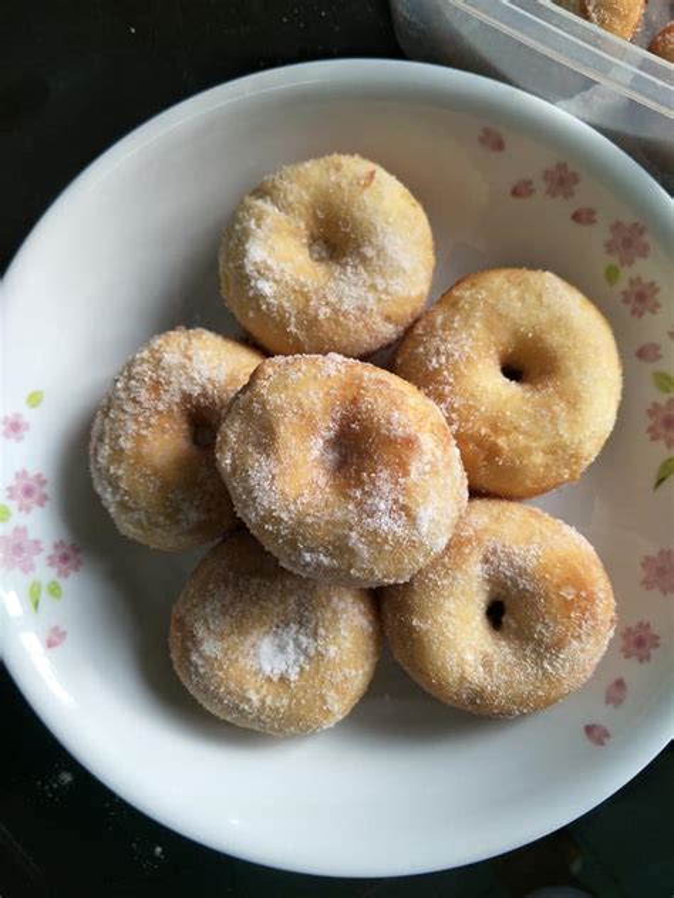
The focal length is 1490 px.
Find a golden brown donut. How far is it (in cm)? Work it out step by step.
Position in the image: (341, 471)
Edges: (239, 394), (444, 544)
Apparent size = √((444 - 239)² + (544 - 394)²) = 254 px
Actual size ≈ 7.3 cm
Depth = focal length × actual size / apparent size = 1490 × 7.3 / 254 = 42.8 cm
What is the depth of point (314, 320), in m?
0.476
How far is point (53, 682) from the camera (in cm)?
48.1
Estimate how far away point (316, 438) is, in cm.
43.2
